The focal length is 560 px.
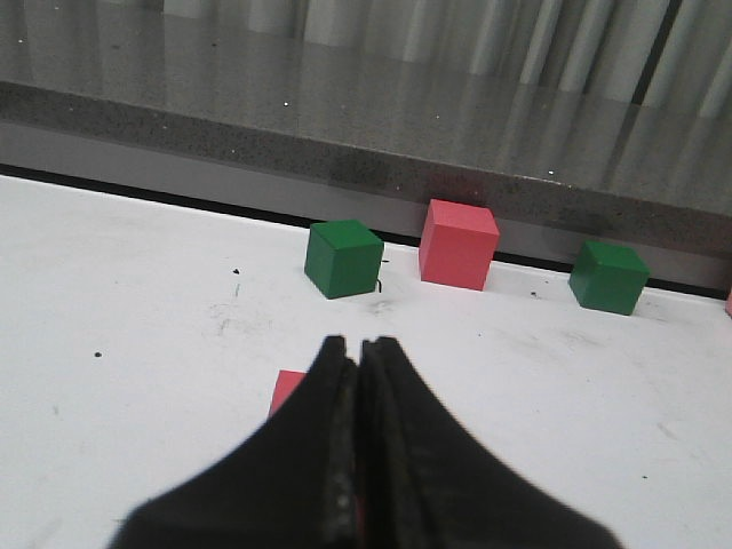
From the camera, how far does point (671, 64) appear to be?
106.2cm

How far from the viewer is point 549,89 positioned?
1.07m

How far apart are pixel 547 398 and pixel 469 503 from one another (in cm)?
37.4

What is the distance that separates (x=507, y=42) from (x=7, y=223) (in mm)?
904

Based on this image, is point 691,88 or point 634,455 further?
point 691,88

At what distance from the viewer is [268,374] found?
37.7 centimetres

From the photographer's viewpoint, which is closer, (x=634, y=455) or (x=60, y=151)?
(x=634, y=455)

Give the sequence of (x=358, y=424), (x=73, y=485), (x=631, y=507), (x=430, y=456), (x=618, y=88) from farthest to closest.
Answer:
(x=618, y=88)
(x=631, y=507)
(x=73, y=485)
(x=358, y=424)
(x=430, y=456)

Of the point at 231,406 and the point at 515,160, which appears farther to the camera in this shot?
the point at 515,160

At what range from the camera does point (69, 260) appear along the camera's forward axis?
1.496 feet

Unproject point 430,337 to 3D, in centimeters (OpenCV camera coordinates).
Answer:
(5.1, 7.1, 44.7)

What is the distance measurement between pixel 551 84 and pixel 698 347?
0.72 meters

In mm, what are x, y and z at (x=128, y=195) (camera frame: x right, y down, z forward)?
(-246, -56, 582)

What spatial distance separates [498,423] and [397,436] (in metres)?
0.32

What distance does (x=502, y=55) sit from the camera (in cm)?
108.4

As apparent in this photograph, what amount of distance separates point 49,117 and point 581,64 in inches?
35.75

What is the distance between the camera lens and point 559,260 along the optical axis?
1.932 ft

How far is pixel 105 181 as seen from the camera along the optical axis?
1.892ft

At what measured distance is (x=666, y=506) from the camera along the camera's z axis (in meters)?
0.33

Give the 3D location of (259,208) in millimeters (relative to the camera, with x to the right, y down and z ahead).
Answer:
(-112, -42, 582)

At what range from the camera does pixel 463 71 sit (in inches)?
42.62

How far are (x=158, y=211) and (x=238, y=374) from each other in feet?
0.83

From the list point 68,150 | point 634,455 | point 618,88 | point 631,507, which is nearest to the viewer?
point 631,507
